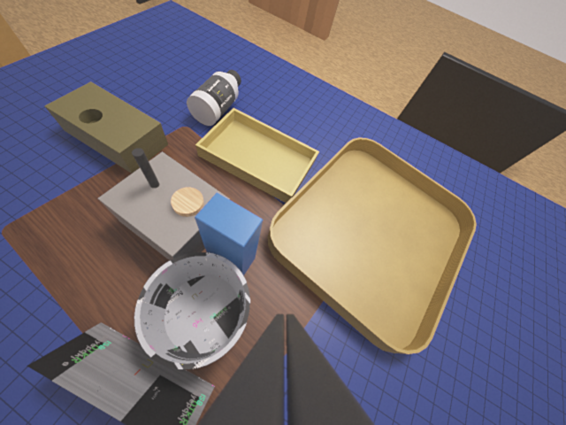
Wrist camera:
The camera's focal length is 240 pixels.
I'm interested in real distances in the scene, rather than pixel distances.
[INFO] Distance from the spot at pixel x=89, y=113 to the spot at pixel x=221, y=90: 19.3 cm
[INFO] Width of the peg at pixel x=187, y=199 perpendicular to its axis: 3.4 cm
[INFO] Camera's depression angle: 60°
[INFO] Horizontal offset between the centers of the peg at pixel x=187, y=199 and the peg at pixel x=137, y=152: 4.7 cm
